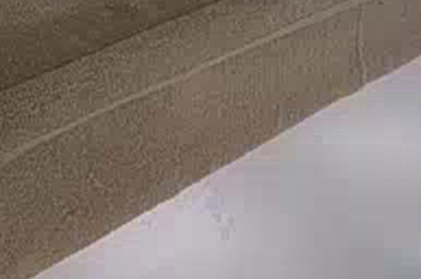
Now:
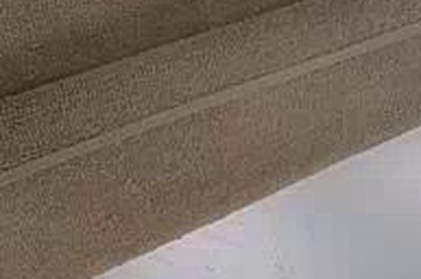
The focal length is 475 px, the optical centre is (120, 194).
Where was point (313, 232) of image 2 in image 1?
[242, 180]
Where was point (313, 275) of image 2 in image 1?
[248, 226]
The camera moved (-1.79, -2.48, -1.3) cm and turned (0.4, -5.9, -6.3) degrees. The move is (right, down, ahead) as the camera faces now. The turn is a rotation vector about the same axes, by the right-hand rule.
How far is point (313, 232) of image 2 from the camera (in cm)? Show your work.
Same point in image 1: (242, 180)
Lens distortion: small
With the camera's turn undone = (242, 180) rotated by (-0.4, 5.9, 6.3) degrees = (296, 200)
Disparity in y = 200 - 232 = -32 px
Pixels from centre = 200 - 194 = 6 px
Depth = (focal length * move down - pixels from centre * move ahead) / disparity = (475 * (-2.48) - 6 * (-1.3)) / (-32) = (-1178 - (-7.8)) / (-32) = -1170.2 / (-32) = 36.6 cm
